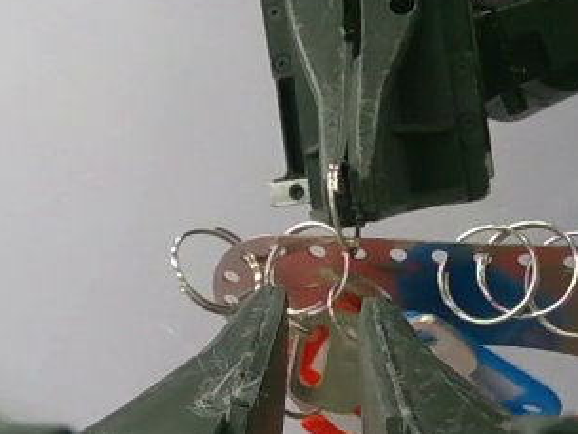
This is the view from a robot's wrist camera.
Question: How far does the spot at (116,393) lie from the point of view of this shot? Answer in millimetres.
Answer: 890

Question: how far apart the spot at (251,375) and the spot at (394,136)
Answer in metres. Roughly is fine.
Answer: 0.13

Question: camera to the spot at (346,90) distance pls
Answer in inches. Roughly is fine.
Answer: 8

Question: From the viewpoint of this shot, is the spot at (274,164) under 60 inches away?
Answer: Yes

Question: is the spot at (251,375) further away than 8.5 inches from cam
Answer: No

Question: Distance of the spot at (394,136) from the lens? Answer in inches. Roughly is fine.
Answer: 9

